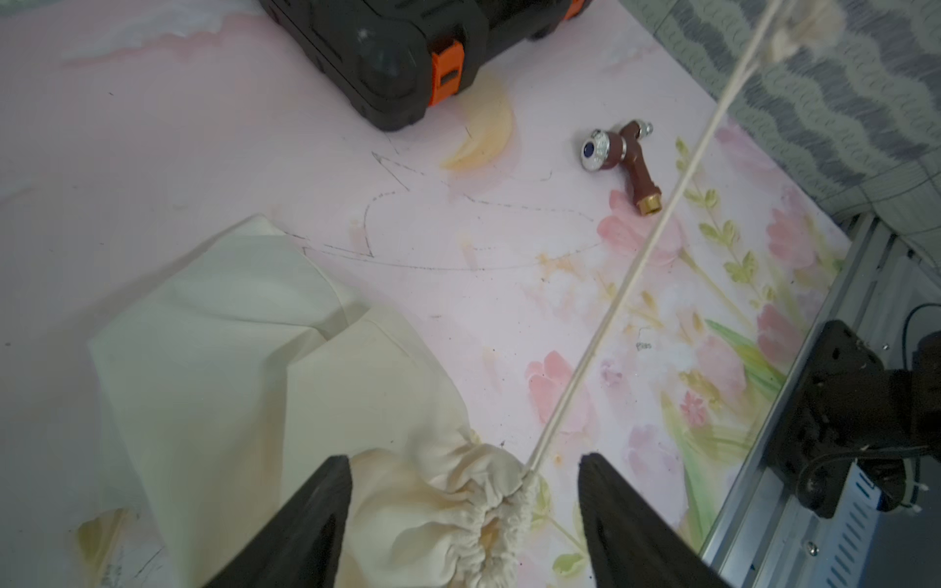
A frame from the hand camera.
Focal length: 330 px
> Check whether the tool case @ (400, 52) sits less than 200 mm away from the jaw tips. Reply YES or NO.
NO
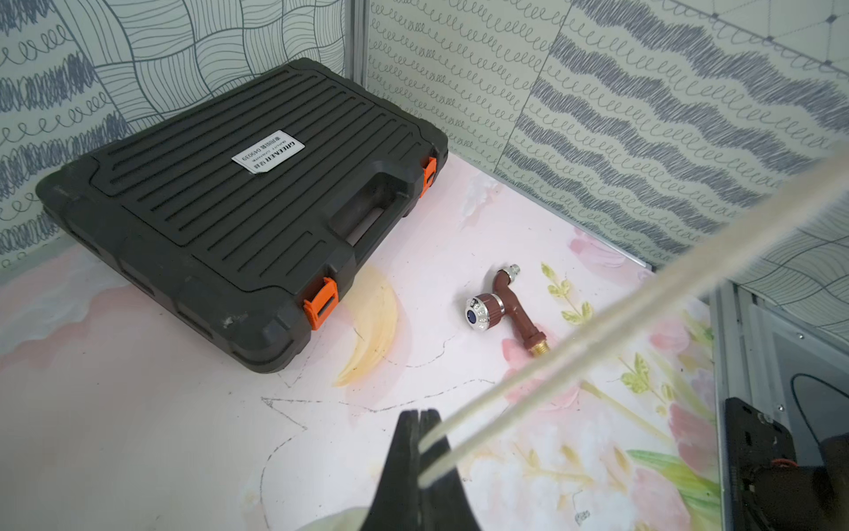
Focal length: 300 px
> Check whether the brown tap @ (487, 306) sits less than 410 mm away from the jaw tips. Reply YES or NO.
YES
